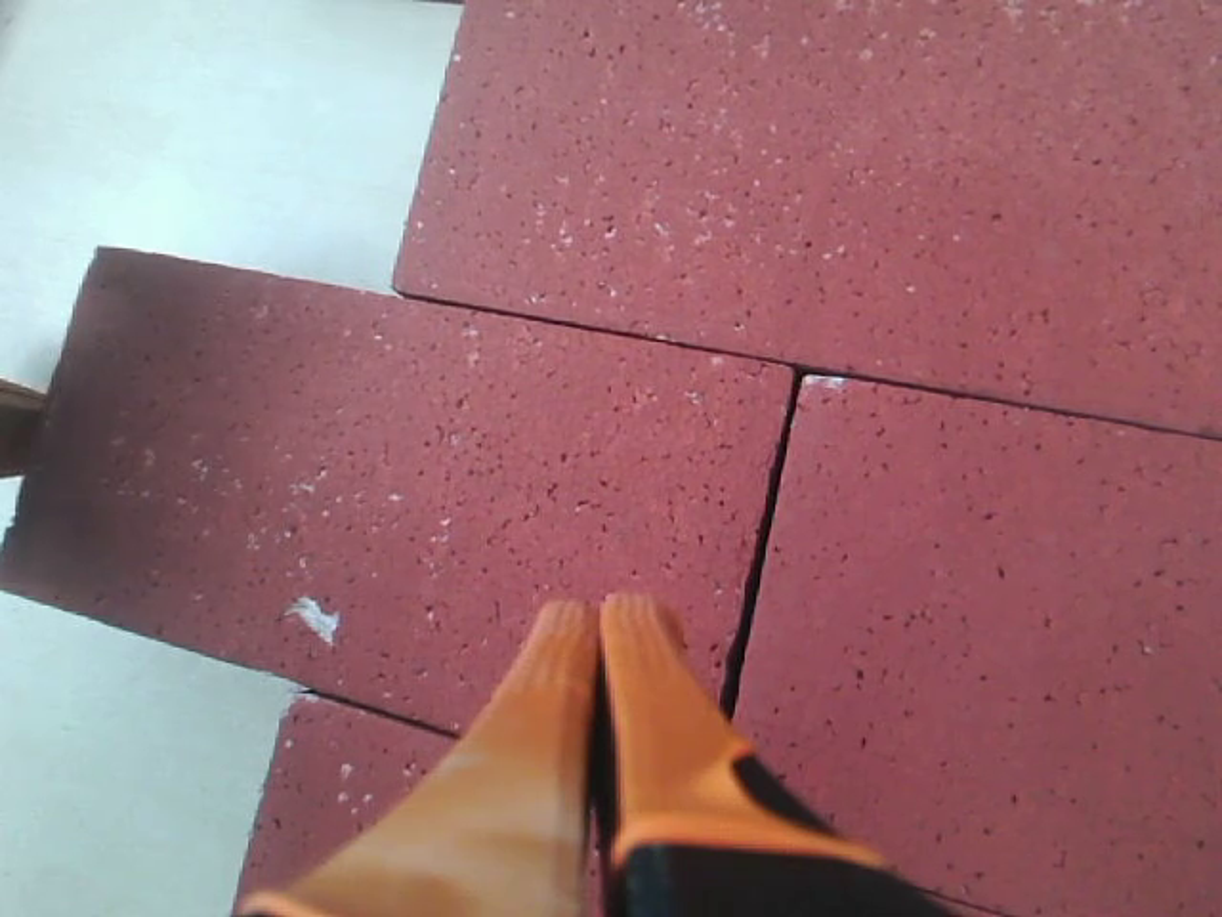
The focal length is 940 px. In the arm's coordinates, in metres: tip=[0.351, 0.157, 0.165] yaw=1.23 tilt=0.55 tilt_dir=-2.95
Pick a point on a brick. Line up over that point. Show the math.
Brick: at (982, 673)
Where the gripper would land: (747, 596)
Gap right in the image ≈ 0.057 m
Gap up in the image ≈ -0.016 m
Image right, in the arm's axes = (cos(yaw), sin(yaw)) = (cos(1.23), sin(1.23)) = (0.334, 0.942)
Image up, in the arm's axes = (-sin(yaw), cos(yaw)) = (-0.942, 0.334)
Move = gap right × image right + gap up × image up = 0.057 × (0.334, 0.942) + (-0.016) × (-0.942, 0.334) = (0.034, 0.048) m
Target = tip + move = (0.351, 0.157) + (0.034, 0.048) = (0.385, 0.205) m
Distance to move = √(0.034² + 0.048²) = 0.059 m
Lined up already (within 0.02 m)? 0.059 ≥ 0.02, so no
